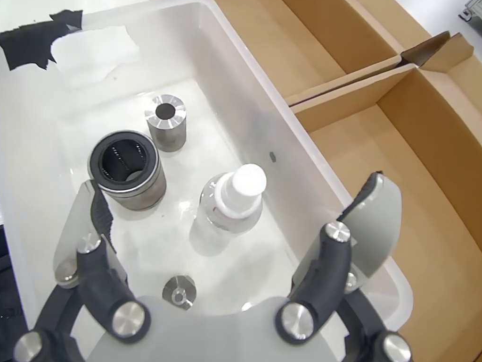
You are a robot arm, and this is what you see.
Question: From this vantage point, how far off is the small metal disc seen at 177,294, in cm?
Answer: roughly 15.8 cm

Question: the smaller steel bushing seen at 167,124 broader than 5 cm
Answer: no

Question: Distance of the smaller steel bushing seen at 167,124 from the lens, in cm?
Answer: roughly 20.5 cm

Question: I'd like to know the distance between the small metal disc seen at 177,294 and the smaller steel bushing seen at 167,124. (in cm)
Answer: roughly 13.8 cm

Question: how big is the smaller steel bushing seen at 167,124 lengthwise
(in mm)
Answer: roughly 58 mm

